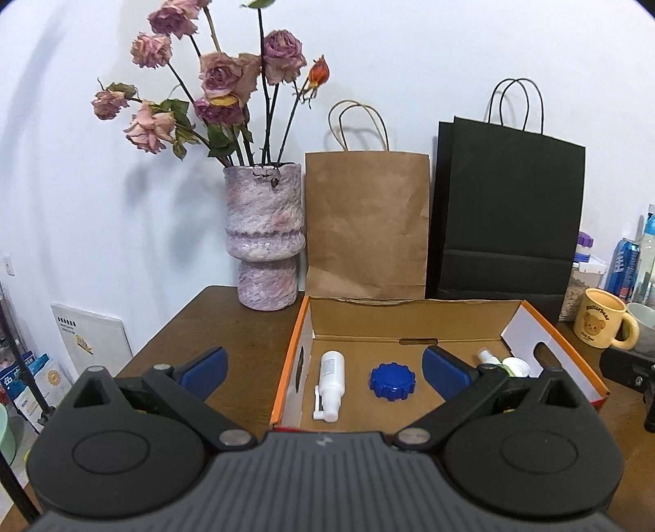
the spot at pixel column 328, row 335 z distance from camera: 16.9 in
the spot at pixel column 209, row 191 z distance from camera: 22.4 in
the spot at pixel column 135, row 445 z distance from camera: 1.9 in
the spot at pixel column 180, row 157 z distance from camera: 15.4 in
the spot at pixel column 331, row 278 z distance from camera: 20.7 in
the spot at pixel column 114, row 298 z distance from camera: 28.0 in
